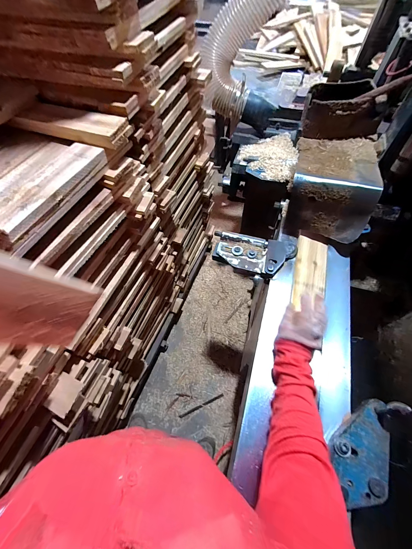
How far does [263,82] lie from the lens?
1569mm

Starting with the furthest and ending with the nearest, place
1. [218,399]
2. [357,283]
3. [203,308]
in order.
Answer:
[203,308] → [218,399] → [357,283]

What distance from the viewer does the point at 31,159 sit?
1.743ft

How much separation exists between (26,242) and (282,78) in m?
1.601

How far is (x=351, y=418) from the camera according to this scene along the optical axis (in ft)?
1.464

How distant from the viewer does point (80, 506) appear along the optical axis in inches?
7.79

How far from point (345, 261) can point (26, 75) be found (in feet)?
3.097

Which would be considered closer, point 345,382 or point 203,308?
point 345,382

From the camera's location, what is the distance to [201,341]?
1366 mm

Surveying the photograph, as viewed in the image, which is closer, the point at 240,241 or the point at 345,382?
the point at 345,382

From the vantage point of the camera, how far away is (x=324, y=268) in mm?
649

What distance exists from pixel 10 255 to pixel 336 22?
87.57 inches

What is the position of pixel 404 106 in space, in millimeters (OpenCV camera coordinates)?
(471, -400, 556)

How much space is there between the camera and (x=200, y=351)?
4.392 ft

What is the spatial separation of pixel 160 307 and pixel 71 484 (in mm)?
965

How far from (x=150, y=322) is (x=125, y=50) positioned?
3.021 feet

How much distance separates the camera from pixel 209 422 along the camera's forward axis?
45.15 inches

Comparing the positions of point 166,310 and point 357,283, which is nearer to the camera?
point 357,283

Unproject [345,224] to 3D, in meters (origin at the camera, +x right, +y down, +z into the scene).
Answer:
(0.378, -0.136, 0.635)

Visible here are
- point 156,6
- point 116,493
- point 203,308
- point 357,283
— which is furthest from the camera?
point 203,308

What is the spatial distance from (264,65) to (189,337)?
186.7 centimetres

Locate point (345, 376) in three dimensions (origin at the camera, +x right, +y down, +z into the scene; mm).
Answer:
(293, 215, 492)

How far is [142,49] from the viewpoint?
50.3cm
